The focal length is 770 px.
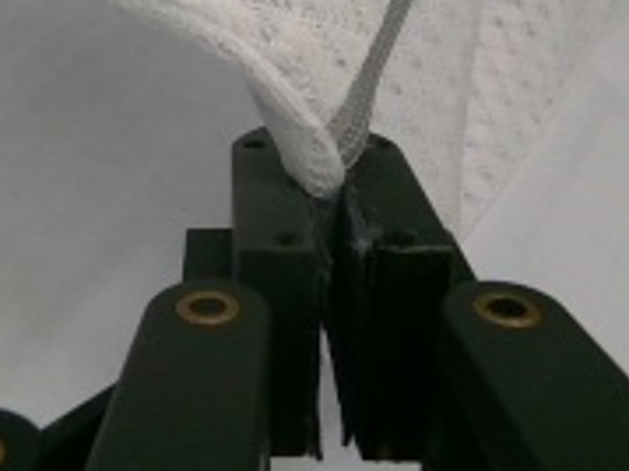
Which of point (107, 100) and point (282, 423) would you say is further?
point (107, 100)

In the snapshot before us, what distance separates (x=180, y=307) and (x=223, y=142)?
80mm

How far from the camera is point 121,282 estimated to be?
13.2 centimetres

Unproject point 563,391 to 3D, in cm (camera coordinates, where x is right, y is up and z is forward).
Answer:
(2.0, -1.2, 6.4)

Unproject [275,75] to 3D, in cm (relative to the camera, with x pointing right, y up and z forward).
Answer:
(-0.5, 1.9, 9.1)

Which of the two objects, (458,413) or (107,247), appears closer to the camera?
(458,413)

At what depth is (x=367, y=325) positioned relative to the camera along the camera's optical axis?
0.080 m

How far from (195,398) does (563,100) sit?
16.5 centimetres

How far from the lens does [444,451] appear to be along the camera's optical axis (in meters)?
0.078

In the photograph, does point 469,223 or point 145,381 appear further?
point 469,223

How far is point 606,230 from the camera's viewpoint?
0.644 ft

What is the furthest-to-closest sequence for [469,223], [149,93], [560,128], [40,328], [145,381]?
[560,128]
[469,223]
[149,93]
[40,328]
[145,381]

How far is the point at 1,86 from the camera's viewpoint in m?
0.131

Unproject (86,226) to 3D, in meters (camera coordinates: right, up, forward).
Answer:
(-0.041, 0.002, 0.132)

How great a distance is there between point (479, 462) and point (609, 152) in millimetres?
151

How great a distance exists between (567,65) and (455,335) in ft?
0.492

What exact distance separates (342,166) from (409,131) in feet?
0.182

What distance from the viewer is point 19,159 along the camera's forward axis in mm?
129

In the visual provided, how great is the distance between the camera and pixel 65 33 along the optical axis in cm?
13.9

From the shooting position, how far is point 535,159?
7.51 inches

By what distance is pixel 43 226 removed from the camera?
12.8cm

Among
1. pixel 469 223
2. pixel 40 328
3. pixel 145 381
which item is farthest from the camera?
pixel 469 223
